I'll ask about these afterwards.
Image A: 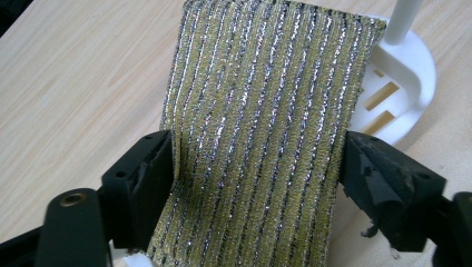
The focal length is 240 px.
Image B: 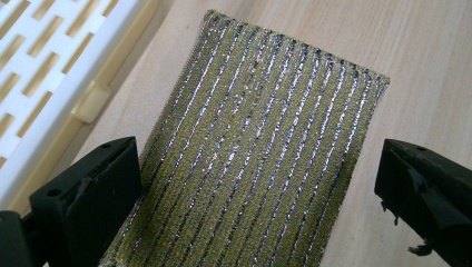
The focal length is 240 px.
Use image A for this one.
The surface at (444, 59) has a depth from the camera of 11.8 centimetres.
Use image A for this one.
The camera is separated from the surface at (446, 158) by 11.0 centimetres.
